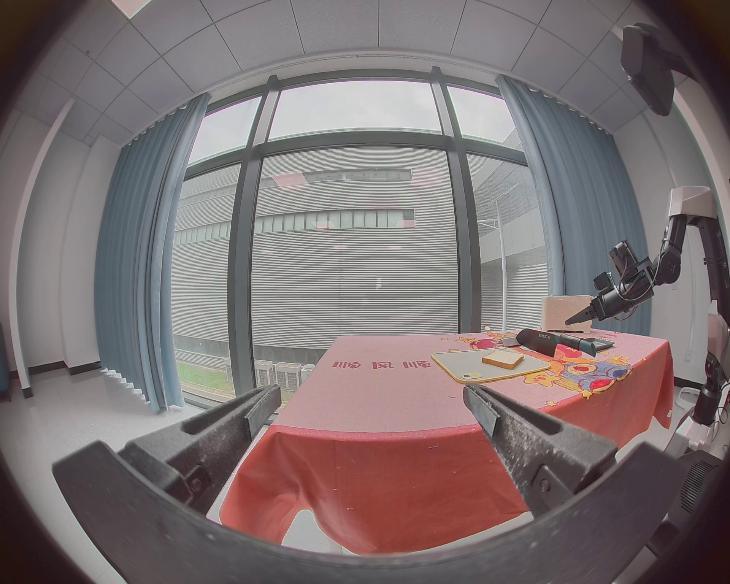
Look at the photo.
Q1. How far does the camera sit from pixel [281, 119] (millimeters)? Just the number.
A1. 1229

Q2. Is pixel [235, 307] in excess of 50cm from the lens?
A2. yes

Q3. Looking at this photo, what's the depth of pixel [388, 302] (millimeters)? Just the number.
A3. 1207

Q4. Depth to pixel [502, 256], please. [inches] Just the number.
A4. 45.7

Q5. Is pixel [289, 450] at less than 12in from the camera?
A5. yes

